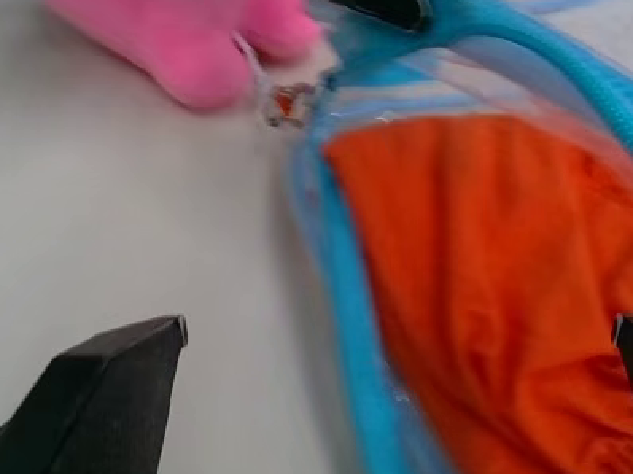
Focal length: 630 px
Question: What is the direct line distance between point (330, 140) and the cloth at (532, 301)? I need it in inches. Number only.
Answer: 3.2

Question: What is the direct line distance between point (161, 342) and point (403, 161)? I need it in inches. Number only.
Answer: 4.8

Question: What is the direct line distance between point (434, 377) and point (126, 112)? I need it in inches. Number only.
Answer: 6.0

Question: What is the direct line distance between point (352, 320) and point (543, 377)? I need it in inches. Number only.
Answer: 2.0

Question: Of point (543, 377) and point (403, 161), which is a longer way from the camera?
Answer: point (403, 161)

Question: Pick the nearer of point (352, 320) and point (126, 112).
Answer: point (352, 320)

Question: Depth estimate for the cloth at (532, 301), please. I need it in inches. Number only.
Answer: 6.4

